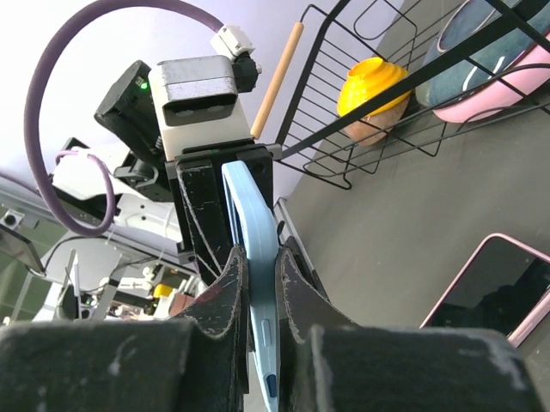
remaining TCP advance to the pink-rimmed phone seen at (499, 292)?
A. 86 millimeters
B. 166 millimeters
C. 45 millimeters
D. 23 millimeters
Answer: C
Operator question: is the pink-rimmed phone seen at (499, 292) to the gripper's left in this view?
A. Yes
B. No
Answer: B
